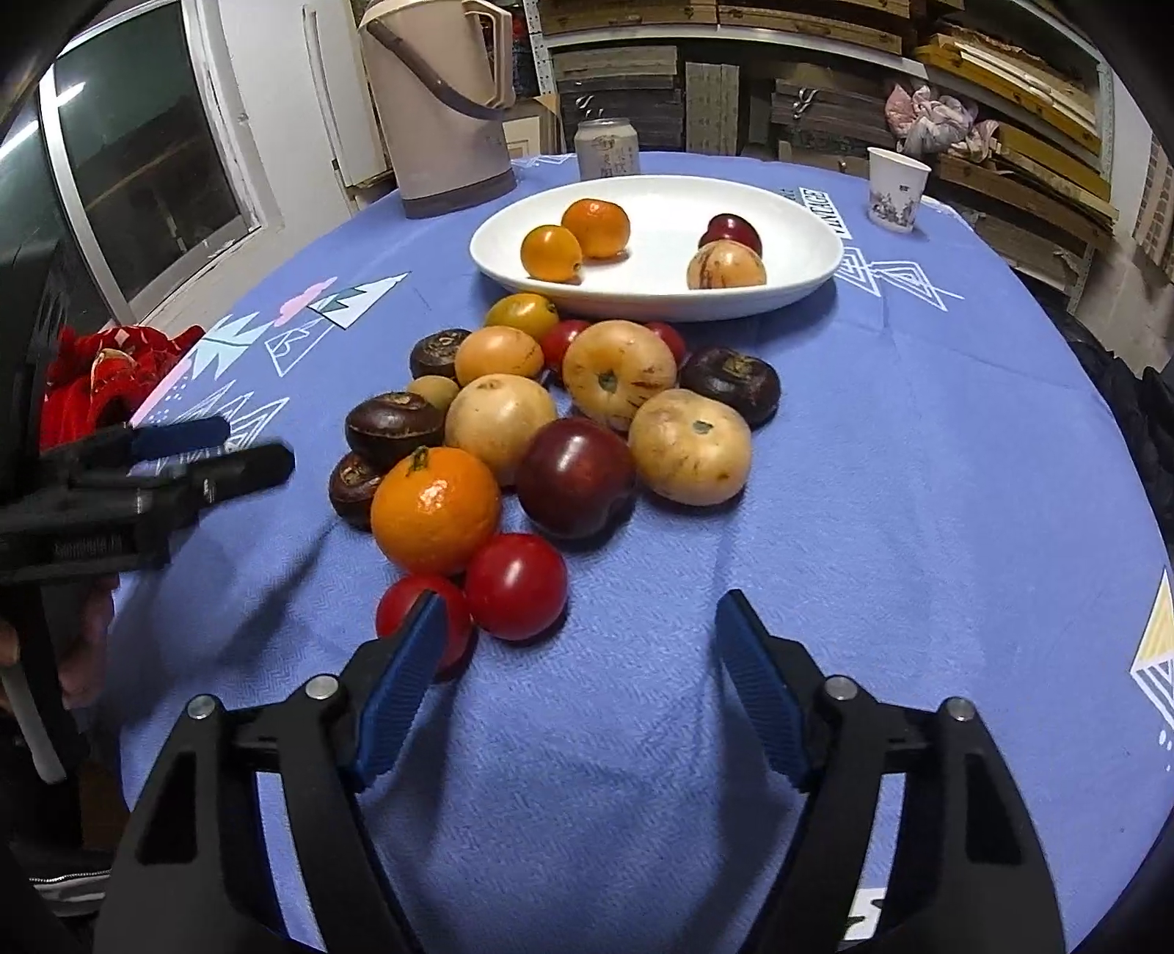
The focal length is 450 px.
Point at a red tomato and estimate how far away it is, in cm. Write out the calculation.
Location: (515, 581)
Opposite edges: (516, 533), (516, 641)
Span in the image = 641 - 533 = 108 px
Physical span ≈ 3.2 cm
Distance = focal length * physical span / span in the image = 450 * 3.2 / 108 = 13.3 cm
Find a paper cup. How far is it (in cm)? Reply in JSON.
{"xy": [899, 177], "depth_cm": 28.3}
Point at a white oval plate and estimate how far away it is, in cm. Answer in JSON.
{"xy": [670, 210], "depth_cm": 34.0}
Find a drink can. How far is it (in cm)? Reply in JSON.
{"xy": [605, 144], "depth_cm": 35.2}
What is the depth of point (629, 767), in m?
0.11
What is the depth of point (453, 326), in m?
0.27
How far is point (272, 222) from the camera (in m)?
1.03
